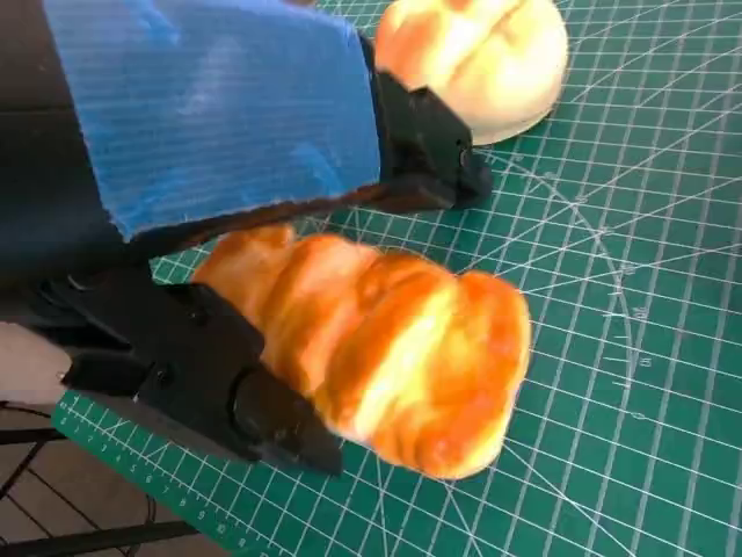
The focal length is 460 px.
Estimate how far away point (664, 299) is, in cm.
14.1
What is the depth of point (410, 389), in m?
0.117
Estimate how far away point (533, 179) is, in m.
0.175
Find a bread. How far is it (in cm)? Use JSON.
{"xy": [406, 351], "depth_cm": 11.7}
